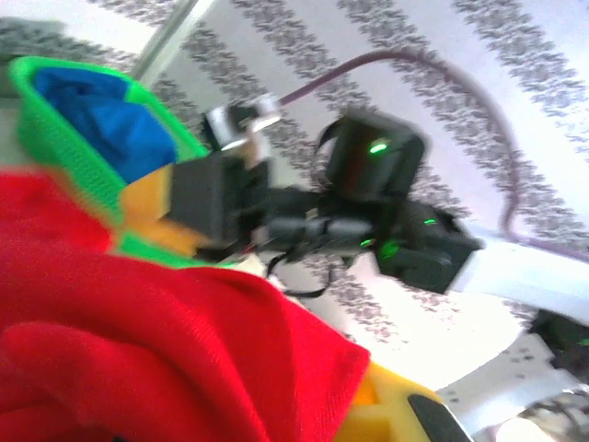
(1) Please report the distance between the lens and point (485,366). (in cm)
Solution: 44.8
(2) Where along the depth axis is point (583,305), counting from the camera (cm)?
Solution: 34.2
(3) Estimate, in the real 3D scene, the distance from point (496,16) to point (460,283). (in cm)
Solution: 52.5
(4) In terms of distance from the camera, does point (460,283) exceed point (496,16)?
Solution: no
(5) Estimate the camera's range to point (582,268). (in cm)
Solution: 33.9
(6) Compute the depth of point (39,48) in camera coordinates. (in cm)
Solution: 53.3
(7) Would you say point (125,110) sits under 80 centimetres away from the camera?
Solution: yes
